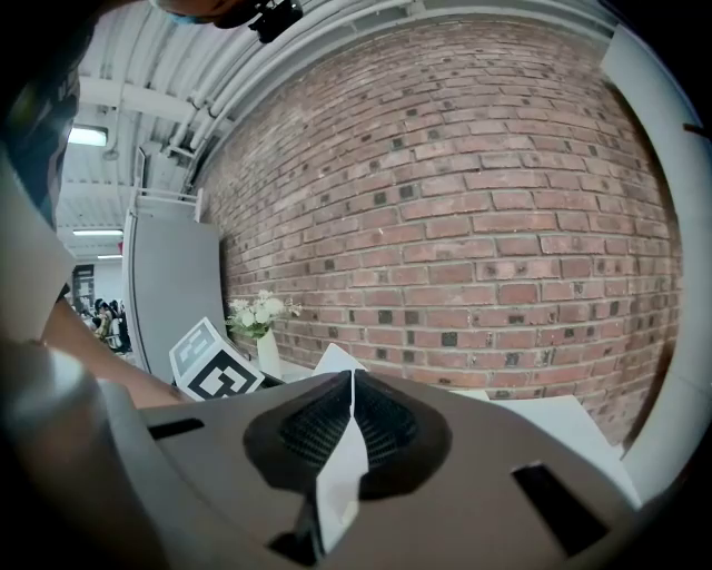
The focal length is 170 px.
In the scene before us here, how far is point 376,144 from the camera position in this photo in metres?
0.44

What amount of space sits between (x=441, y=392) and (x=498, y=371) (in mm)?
456

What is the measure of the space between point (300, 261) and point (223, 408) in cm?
60.0

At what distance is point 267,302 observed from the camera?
492mm

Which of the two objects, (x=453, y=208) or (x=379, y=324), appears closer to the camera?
(x=453, y=208)

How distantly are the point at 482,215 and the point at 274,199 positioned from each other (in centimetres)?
78.2

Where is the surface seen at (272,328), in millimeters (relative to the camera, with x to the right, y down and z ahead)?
(-389, 201, 727)

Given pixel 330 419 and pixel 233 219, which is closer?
pixel 330 419

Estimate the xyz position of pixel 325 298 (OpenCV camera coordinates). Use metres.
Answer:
(-0.102, 0.044, 0.569)

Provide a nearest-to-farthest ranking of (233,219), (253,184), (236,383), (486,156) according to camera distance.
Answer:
(236,383), (486,156), (253,184), (233,219)

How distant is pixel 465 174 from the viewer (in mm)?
342

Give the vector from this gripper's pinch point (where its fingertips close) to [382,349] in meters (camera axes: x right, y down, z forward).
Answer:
(0.088, 0.137, 0.379)

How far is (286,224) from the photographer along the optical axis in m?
0.63

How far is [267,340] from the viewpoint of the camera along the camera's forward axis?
0.50 m

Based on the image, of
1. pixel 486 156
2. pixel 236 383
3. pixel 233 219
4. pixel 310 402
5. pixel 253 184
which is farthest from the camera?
pixel 233 219

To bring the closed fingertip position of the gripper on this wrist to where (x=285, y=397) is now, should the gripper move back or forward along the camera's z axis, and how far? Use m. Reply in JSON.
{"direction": "back", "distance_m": 0.043}

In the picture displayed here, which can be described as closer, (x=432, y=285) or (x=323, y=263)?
(x=432, y=285)

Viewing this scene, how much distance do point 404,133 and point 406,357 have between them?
67.7cm

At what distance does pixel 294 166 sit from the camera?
0.60 metres

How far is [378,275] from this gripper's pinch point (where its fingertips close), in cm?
38.6

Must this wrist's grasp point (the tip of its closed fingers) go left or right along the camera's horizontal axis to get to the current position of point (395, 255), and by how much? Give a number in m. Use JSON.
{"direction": "right", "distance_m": 0.118}

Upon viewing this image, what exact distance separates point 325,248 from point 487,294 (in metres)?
0.49

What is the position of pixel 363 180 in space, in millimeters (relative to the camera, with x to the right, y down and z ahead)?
(25, -328, 473)

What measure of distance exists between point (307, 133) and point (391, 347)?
2.954 ft

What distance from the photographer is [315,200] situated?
0.56 meters

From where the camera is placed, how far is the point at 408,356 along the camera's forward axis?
448mm

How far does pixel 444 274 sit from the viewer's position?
39.4 cm
